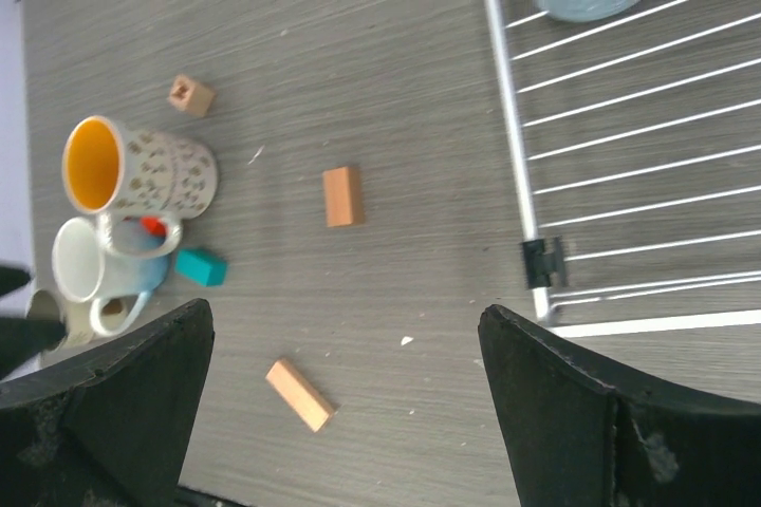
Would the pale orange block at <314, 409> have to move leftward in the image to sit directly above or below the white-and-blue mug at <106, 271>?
yes
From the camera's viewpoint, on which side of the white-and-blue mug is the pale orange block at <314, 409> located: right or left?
right
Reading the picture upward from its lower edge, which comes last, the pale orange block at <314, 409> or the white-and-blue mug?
the white-and-blue mug
